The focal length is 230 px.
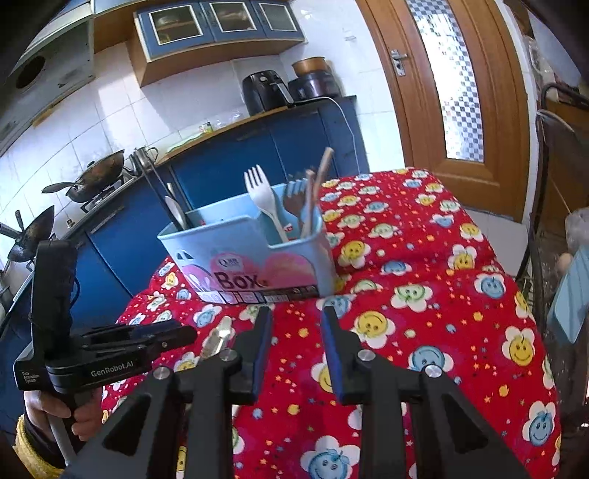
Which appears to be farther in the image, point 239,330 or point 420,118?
point 420,118

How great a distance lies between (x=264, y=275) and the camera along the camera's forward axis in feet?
0.745

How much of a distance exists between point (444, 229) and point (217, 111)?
1428mm

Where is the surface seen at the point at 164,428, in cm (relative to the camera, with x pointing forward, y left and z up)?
(4.4, 3.9, -5.1)

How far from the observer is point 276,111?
0.856m

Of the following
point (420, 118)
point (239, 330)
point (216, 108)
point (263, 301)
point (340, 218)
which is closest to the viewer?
point (239, 330)

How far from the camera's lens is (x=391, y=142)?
127.3 centimetres

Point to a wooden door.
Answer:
[460, 81]

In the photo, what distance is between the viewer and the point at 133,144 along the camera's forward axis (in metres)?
0.878

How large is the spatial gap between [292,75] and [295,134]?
0.895 m

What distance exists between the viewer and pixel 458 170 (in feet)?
3.440

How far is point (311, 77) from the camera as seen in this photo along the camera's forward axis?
1.075 metres

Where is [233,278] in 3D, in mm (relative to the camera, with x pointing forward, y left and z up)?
(238, 67, -24)

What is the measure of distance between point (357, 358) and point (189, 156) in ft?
2.773

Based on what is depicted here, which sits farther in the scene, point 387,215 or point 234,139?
point 234,139

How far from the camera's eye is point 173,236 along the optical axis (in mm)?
225

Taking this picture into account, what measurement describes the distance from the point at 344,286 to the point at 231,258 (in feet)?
0.432

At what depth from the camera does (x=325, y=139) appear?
3.764 ft
